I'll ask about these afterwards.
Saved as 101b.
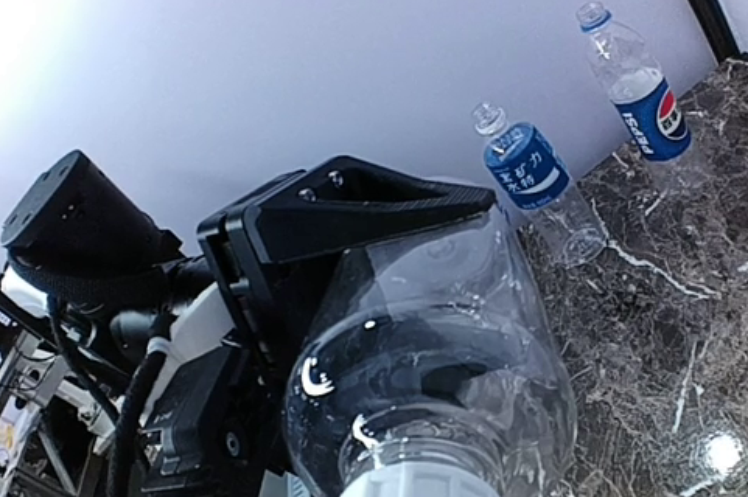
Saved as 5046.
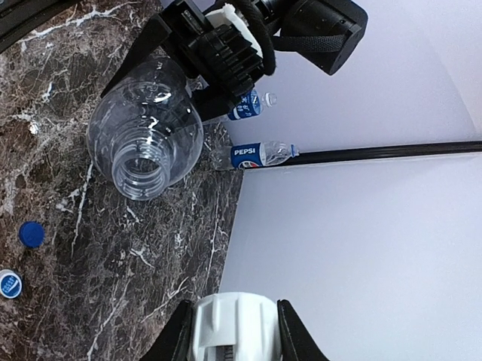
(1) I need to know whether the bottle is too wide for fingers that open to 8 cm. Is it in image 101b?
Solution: No
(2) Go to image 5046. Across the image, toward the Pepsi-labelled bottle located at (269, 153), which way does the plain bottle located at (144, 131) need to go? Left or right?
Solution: Right
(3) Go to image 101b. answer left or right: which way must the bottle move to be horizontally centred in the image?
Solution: Left
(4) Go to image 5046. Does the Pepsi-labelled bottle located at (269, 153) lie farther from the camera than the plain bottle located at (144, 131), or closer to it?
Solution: Farther
